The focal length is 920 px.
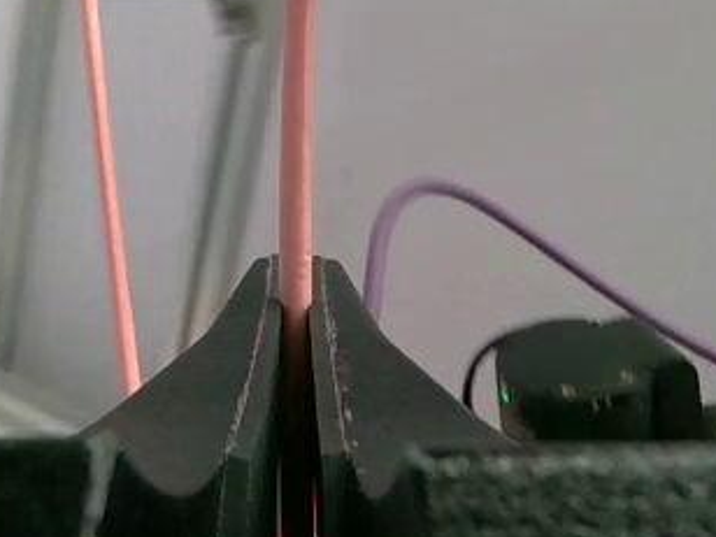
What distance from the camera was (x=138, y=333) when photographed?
96.8 cm

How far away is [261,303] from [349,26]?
676 mm

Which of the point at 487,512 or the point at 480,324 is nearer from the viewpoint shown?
the point at 487,512

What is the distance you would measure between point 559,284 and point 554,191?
8.0 cm

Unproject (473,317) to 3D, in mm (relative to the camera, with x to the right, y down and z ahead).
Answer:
(98, 40, 796)

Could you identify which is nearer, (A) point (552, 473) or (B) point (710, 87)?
(A) point (552, 473)

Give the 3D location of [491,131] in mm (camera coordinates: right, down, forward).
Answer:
(107, -111, 735)

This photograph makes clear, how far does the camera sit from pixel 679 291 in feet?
2.316

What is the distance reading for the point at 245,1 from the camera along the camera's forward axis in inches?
26.83

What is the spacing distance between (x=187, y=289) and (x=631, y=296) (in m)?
0.363

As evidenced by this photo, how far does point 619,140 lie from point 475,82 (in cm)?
12.1

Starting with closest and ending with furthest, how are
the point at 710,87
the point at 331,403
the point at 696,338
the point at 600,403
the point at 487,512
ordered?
the point at 487,512 → the point at 331,403 → the point at 600,403 → the point at 710,87 → the point at 696,338

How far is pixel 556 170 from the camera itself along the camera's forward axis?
28.37 inches

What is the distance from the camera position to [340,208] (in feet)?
2.663

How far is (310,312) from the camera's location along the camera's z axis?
121mm

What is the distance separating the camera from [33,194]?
983 millimetres

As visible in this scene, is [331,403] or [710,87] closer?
[331,403]

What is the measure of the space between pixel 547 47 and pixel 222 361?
646 mm

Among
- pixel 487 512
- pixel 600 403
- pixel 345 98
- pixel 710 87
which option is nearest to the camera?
pixel 487 512

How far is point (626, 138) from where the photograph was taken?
69.2 cm

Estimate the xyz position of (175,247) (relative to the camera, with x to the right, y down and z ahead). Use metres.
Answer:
(-0.185, -0.022, 0.921)

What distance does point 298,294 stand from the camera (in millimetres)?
126

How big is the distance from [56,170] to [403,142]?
0.410 meters
